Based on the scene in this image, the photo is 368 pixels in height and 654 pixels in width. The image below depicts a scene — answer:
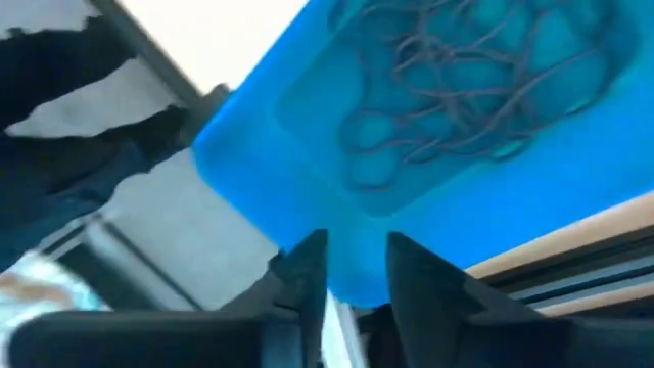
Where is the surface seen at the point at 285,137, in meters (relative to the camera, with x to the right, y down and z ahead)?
(-0.027, -0.031, 0.212)

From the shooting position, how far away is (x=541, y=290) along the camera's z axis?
20.4cm

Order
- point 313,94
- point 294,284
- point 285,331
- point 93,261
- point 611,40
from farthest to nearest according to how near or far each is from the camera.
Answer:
1. point 93,261
2. point 313,94
3. point 611,40
4. point 294,284
5. point 285,331

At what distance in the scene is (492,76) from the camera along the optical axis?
0.163 metres

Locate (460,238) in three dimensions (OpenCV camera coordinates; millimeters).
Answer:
(65, 26, 162)

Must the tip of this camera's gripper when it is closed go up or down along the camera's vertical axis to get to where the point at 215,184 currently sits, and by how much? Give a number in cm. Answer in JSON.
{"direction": "up", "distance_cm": 1.9}

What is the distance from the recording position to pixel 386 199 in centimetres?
21.7

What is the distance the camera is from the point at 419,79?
0.174m

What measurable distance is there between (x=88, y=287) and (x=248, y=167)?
2.004m

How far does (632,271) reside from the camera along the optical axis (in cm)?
18.0

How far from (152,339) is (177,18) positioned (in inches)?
8.06

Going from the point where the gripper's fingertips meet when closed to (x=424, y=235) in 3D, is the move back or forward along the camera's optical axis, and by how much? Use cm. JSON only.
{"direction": "forward", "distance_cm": 7.6}

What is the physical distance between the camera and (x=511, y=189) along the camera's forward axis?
160 mm

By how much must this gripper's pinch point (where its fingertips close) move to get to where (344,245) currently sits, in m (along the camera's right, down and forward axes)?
(0.000, 0.019, 0.096)

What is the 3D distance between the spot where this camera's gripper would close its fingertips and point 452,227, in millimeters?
84

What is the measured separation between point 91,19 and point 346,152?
7.11 inches

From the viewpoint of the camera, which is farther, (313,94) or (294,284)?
(313,94)

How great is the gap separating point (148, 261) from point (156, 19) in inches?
67.19

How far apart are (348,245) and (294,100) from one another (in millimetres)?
95

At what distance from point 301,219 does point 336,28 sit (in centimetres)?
10.5

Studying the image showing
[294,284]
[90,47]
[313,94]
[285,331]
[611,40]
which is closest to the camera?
[285,331]

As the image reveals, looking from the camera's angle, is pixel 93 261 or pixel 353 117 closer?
pixel 353 117

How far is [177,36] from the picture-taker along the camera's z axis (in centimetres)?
19.7

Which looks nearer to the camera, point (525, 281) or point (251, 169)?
point (251, 169)

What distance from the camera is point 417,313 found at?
7.8cm

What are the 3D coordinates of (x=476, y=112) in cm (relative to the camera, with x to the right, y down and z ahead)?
(7.9, -3.9, 17.4)

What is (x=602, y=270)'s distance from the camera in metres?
0.185
